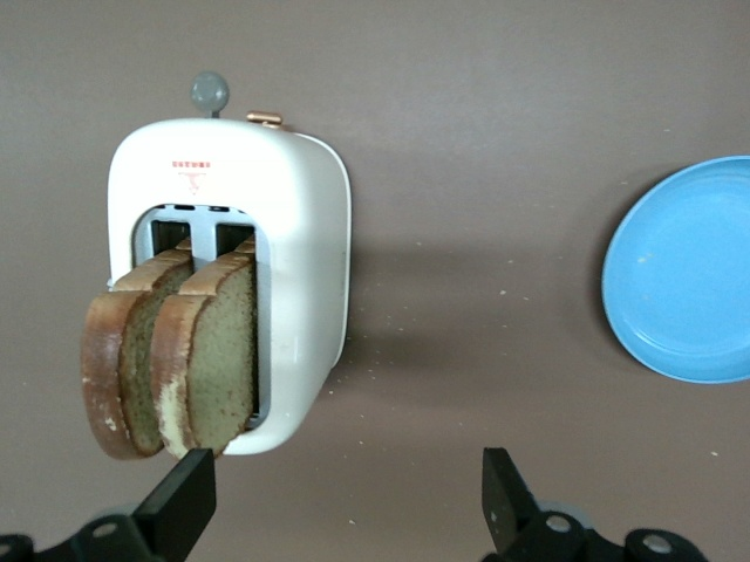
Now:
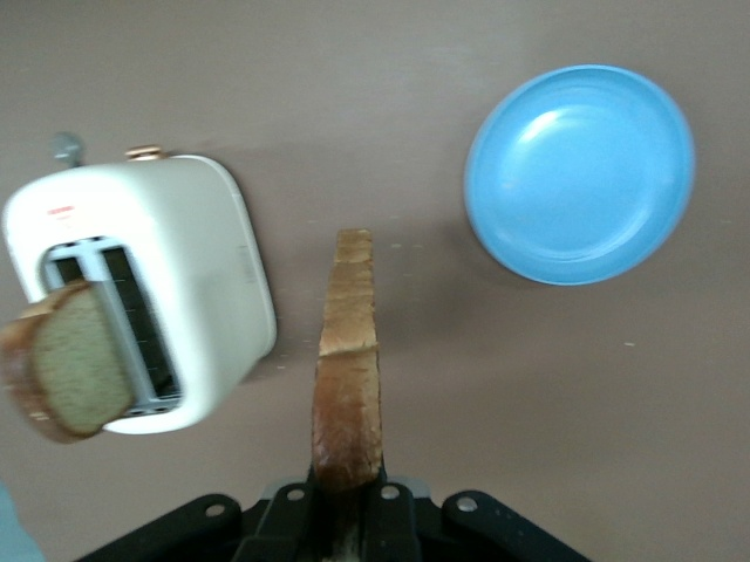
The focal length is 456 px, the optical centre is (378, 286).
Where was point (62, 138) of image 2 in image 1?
[213, 79]
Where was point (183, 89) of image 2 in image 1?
[319, 61]
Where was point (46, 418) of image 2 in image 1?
[117, 428]
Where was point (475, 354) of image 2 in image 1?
[550, 426]
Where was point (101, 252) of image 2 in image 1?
[222, 226]
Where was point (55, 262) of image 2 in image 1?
[157, 224]
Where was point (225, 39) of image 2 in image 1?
[386, 21]
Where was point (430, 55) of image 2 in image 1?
[604, 102]
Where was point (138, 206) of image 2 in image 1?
[290, 185]
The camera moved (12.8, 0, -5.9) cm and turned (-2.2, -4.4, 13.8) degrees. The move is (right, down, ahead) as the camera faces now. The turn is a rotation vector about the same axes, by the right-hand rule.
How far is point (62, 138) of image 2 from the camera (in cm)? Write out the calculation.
In image 1: (213, 79)
Lens distortion: small
Without the rotation = (213, 79) rotated by (2.2, 4.4, -13.8) degrees = (203, 105)
Shift in x = 203 - 62 = 141 px
Pixels from centre = 203 - 378 = -175 px
Depth = (focal length * move right - pixels from centre * move ahead) / shift = (456 * 12.8 - (-175) * (-5.9)) / 141 = (5836.8 - 1032.5) / 141 = 4804.3 / 141 = 34.1 cm
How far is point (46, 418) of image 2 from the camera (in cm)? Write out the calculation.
In image 1: (117, 428)
Lens distortion: small
Without the rotation = (117, 428) rotated by (2.2, 4.4, -13.8) degrees = (201, 455)
Shift in x = 201 - 46 = 155 px
Pixels from centre = 201 - 378 = -177 px
Depth = (focal length * move right - pixels from centre * move ahead) / shift = (456 * 12.8 - (-177) * (-5.9)) / 155 = (5836.8 - 1044.3) / 155 = 4792.5 / 155 = 30.9 cm
